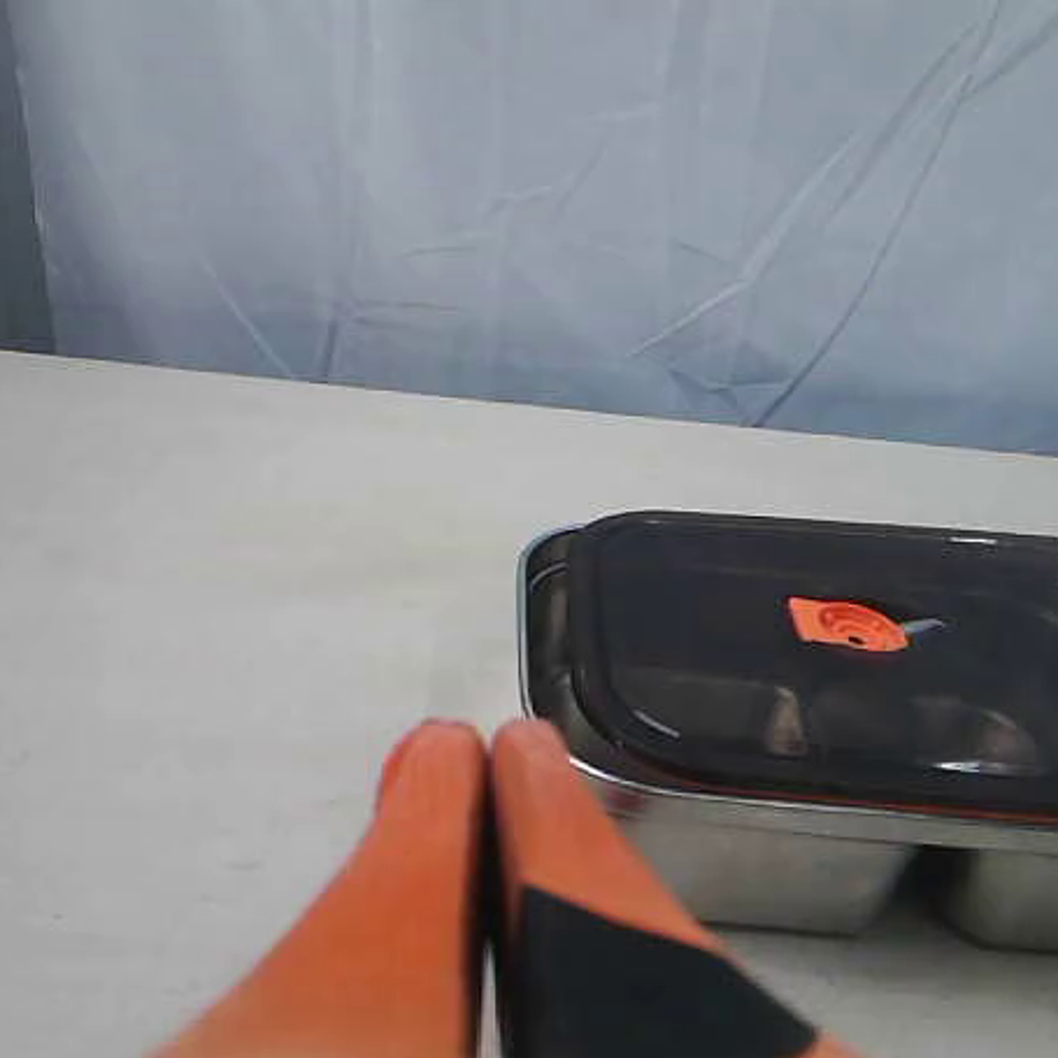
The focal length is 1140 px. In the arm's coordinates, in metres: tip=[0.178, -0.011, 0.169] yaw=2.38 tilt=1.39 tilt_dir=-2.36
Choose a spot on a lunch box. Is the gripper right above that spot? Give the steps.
Lunch box: at (780, 861)
Spot straight below the gripper: below the image
Gap right in the image ≈ 0.113 m
Gap up in the image ≈ 0.151 m
Image right, in the arm's axes = (cos(yaw), sin(yaw)) = (cos(2.38), sin(2.38)) = (-0.724, 0.690)
Image up, in the arm's axes = (-sin(yaw), cos(yaw)) = (-0.690, -0.724)
Move = gap right × image right + gap up × image up = 0.113 × (-0.724, 0.690) + 0.151 × (-0.690, -0.724) = (-0.186, -0.031) m
Target = tip + move = (0.178, -0.011) + (-0.186, -0.031) = (-0.008, -0.042) m
Distance to move = √((-0.186)² + (-0.031)²) = 0.189 m
Lined up (within 0.02 m)? 0.189 ≥ 0.02, so no
